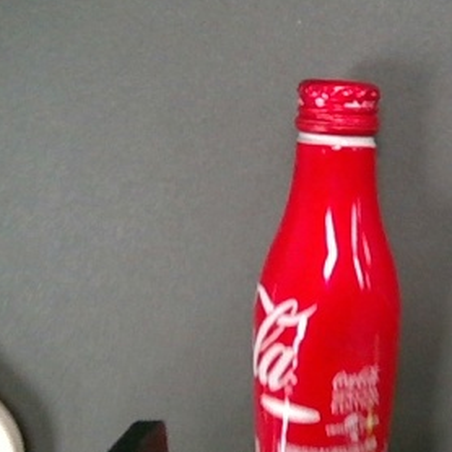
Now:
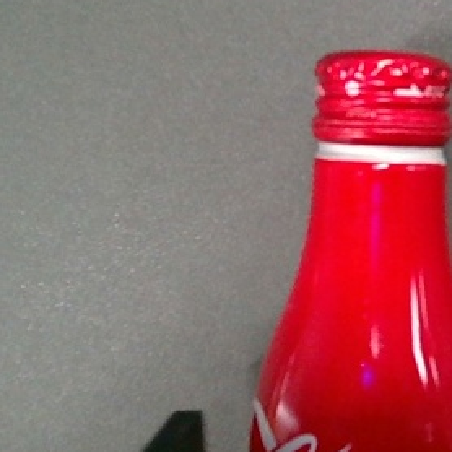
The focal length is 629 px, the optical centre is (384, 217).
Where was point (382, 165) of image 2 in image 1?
[337, 146]
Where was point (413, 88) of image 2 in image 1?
[355, 103]
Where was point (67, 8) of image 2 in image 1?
[128, 36]
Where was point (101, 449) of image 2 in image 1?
[146, 333]
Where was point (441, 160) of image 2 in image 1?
[372, 144]
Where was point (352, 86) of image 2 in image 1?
[319, 101]
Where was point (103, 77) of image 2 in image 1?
[152, 82]
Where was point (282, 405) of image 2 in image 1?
[277, 285]
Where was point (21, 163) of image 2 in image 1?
[94, 139]
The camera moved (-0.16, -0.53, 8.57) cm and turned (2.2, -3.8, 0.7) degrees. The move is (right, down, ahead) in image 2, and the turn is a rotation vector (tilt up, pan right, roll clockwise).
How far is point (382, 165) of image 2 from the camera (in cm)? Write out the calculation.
Match in image 1: (337, 146)
Lens distortion: small
With the camera's turn undone = (337, 146) rotated by (-2.2, 3.8, -0.7) degrees = (378, 171)
Parallax in y = 171 - 165 = 6 px, too small to triangulate
Depth ≈ 11.9 cm
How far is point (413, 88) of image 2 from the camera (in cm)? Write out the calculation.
Match in image 1: (355, 103)
Lens distortion: small
With the camera's turn undone = (355, 103) rotated by (-2.2, 3.8, -0.7) degrees = (396, 128)
Parallax in y = 128 - 88 = 40 px
Pixels from centre = 128 - 217 = -89 px
Depth = (focal length · move down - pixels from centre · move ahead) / parallax = (629 · (-0.53) - (-89) · 8.57) / 40 = (-333.37 - (-762.73)) / 40 = 429.36 / 40 = 10.7 cm
